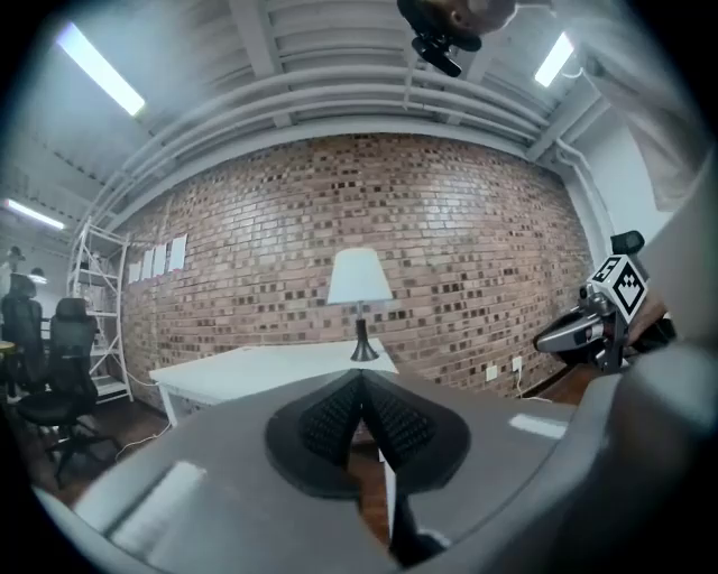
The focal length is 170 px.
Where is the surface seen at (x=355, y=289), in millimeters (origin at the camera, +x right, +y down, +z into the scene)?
(-10, 10, 469)

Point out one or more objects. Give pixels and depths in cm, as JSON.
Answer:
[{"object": "white table", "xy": [270, 364], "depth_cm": 53.4}]

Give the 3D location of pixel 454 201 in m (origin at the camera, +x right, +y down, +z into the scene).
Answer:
(0.698, -0.617, 1.051)

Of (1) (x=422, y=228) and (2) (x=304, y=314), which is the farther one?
(1) (x=422, y=228)

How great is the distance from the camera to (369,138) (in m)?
1.135

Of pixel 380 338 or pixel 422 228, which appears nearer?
pixel 380 338

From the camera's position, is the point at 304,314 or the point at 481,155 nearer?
the point at 304,314

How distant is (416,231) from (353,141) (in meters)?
0.932

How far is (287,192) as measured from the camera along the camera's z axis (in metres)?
1.039

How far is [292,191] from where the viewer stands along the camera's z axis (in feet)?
3.413

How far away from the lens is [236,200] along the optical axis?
1032 mm

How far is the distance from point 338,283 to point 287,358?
0.388m

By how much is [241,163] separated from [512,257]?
2.324 metres

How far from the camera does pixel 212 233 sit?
99.2 cm

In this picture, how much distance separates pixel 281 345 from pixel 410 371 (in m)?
0.751

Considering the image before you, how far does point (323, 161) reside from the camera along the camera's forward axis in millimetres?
1084

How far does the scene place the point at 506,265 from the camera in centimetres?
98.7

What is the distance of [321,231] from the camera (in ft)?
3.266
